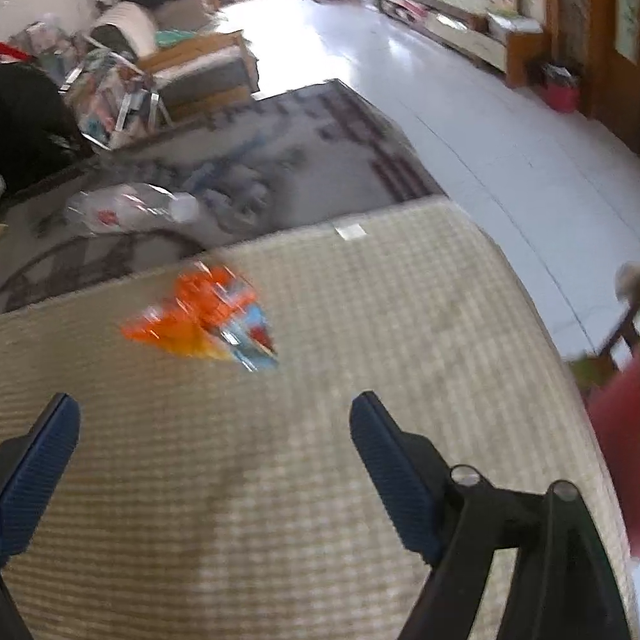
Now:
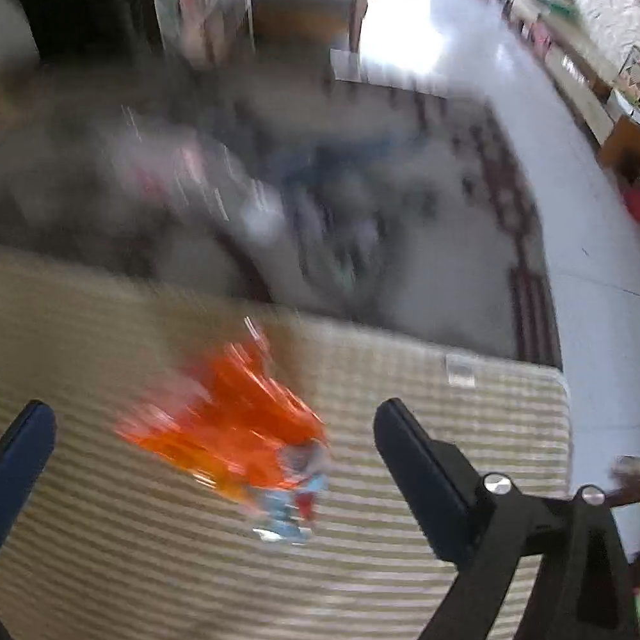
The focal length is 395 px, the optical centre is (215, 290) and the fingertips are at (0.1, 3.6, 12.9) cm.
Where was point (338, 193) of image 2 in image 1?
[232, 178]
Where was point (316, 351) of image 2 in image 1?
[241, 260]
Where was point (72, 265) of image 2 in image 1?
[73, 291]
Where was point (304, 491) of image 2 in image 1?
[253, 320]
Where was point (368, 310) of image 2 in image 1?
[270, 228]
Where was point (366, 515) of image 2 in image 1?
[318, 333]
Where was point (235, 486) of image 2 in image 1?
[206, 339]
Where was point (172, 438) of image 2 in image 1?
[155, 327]
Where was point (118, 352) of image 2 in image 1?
[115, 316]
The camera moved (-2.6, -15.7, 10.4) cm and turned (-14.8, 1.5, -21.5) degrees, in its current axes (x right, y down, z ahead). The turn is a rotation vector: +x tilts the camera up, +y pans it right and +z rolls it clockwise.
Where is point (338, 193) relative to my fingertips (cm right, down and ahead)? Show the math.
Same point in image 1: (232, 178)
Lens distortion: small
Corrected for the turn = (232, 178) rotated by (14.8, -1.5, 21.5) degrees = (288, 74)
Shift in y = 74 - 193 = -119 px
Pixels from centre = 74 - 290 = -216 px
Depth = (focal length * move down - pixels from centre * move ahead) / shift = (395 * (-15.7) - (-216) * 10.4) / (-119) = (-6201.5 - (-2246.4)) / (-119) = -3955.1 / (-119) = 33.2 cm
Right of the camera ~ 11.0 cm
Down from the camera ~ -8.7 cm
From the fingertips = (right, down, depth) - fingertips = (11.0, -8.7, 33.2) - (0.1, 3.6, 12.9) = (10.9, -12.3, 20.3) cm
Between the fingers? no
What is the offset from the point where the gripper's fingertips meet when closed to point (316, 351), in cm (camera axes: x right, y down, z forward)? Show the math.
Same point in image 1: (241, 260)
Lens distortion: small
Corrected for the turn = (241, 260) rotated by (14.8, -1.5, 21.5) degrees = (261, 166)
Shift in y = 166 - 351 = -185 px
Pixels from centre = 166 - 290 = -124 px
Depth = (focal length * move down - pixels from centre * move ahead) / shift = (395 * (-15.7) - (-124) * 10.4) / (-185) = (-6201.5 - (-1289.6)) / (-185) = -4911.9 / (-185) = 26.6 cm
Right of the camera ~ 7.0 cm
Down from the camera ~ 4.2 cm
From the fingertips = (right, down, depth) - fingertips = (7.0, 4.2, 26.6) - (0.1, 3.6, 12.9) = (6.9, 0.6, 13.7) cm
Between the fingers? no
